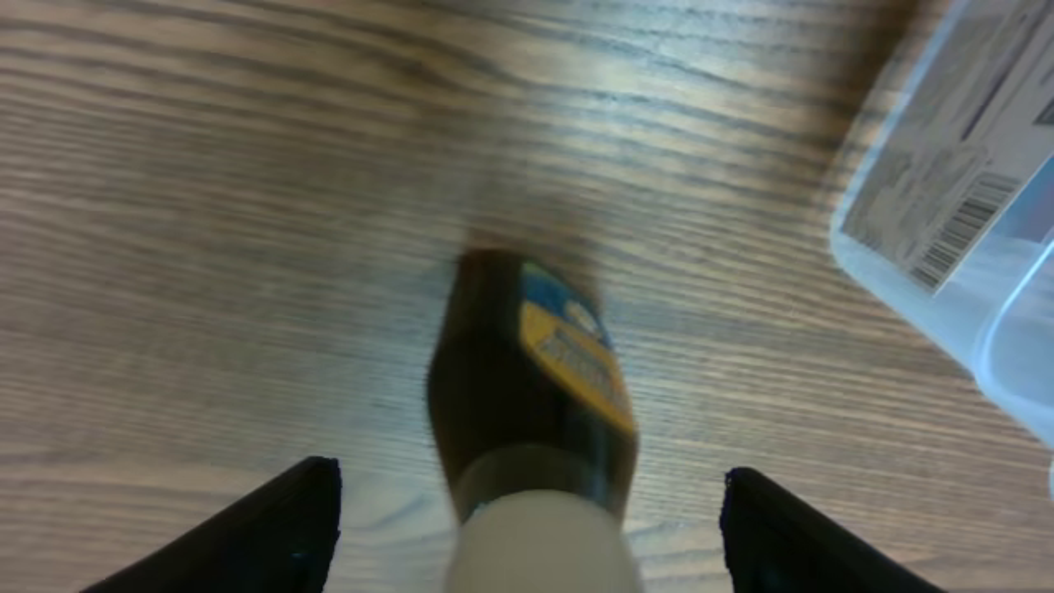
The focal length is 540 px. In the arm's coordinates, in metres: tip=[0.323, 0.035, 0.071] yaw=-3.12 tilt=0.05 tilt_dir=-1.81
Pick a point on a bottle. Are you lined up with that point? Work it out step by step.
Bottle: pixel (529, 402)
Spot straight below the gripper: (523, 305)
Offset right in the picture ≈ 0.001 m
Offset up in the picture ≈ 0.012 m (measured in the arm's xy plane; from this camera angle, the point appears below the landing spot)
Picture right, in the arm's axes = (cos(yaw), sin(yaw)) = (cos(-3.12), sin(-3.12)) = (-1.000, -0.022)
Picture up, in the arm's axes = (-sin(yaw), cos(yaw)) = (0.022, -1.000)
Move = offset right × picture right + offset up × picture up = 0.001 × (-1.000, -0.022) + 0.012 × (0.022, -1.000) = (-0.001, -0.012) m
New position = tip + move = (0.323, 0.035) + (-0.001, -0.012) = (0.322, 0.023) m
Distance to move = √((-0.001)² + (-0.012)²) = 0.012 m
Lined up (within 0.02 m)? 0.012 < 0.02, so yes
